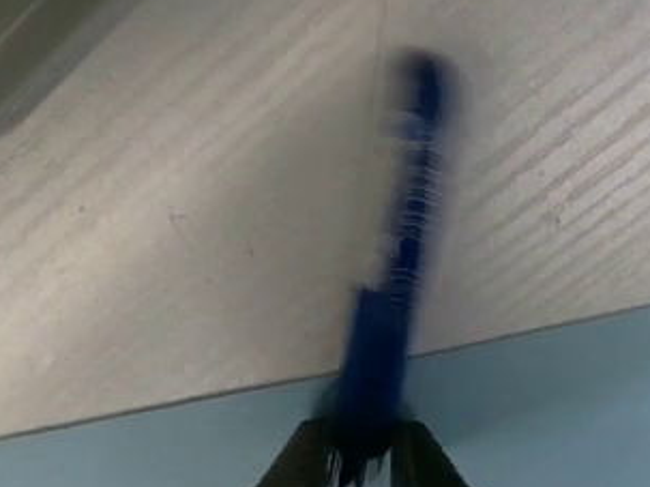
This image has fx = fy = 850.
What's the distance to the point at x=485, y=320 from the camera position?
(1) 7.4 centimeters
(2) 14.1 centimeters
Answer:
(2) 14.1 centimeters
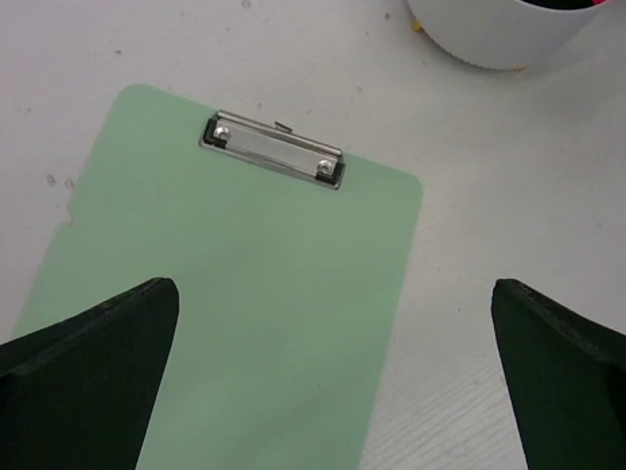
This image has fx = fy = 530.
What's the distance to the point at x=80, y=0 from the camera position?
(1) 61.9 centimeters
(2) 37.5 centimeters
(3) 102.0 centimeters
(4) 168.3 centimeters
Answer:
(2) 37.5 centimeters
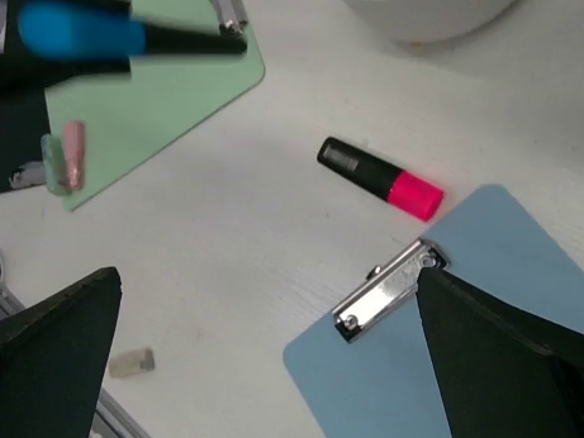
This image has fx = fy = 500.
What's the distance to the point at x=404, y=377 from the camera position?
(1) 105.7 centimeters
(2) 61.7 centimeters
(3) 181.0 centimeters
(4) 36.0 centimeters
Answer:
(4) 36.0 centimeters
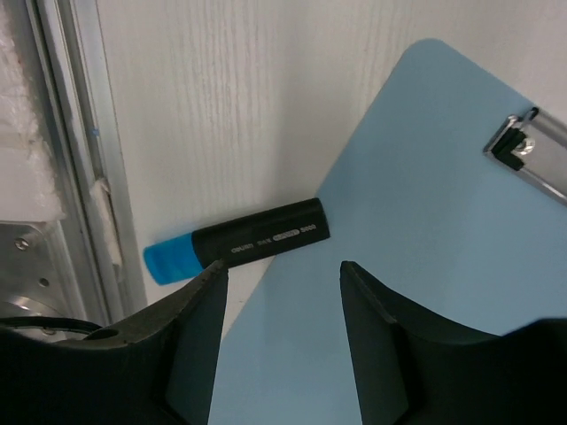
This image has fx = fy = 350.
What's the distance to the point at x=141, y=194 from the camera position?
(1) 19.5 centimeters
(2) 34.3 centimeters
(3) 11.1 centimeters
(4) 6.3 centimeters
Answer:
(1) 19.5 centimeters
